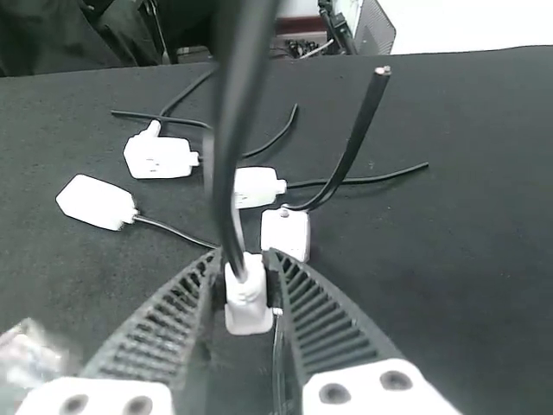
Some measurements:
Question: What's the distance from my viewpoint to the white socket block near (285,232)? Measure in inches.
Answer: 9.6

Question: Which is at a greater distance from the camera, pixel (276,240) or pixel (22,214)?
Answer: pixel (22,214)

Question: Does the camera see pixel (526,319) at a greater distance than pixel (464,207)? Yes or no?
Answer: No.

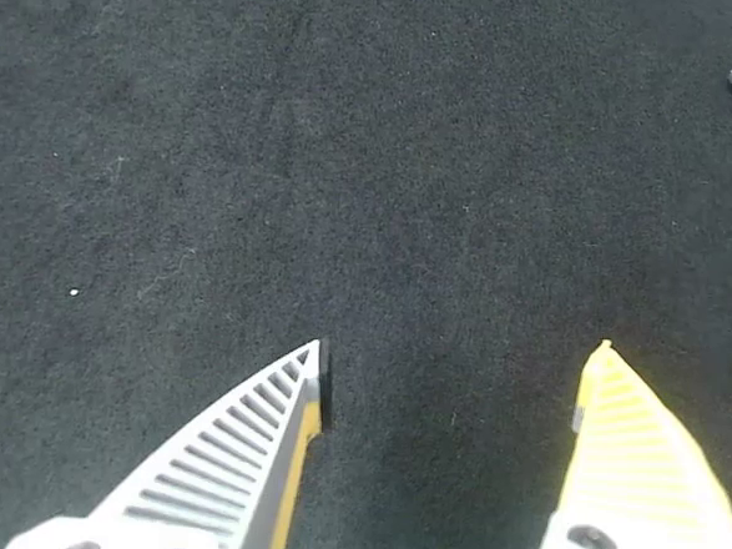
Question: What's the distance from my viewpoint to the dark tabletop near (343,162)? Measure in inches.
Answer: 9.1

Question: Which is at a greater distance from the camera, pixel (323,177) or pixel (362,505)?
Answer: pixel (323,177)

